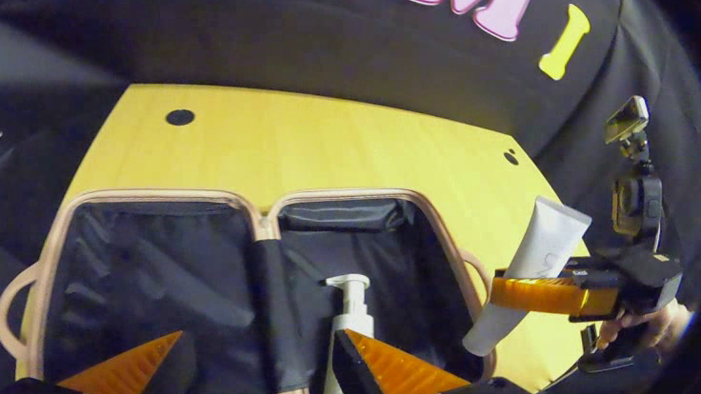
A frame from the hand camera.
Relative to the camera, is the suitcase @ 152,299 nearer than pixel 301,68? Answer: yep
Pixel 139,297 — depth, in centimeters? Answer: 25.4cm
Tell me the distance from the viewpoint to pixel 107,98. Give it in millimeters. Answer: 480mm
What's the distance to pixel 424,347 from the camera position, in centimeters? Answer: 33.6cm
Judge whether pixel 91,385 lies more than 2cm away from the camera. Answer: yep
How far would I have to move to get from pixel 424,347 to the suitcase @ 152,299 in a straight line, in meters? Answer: 0.325m
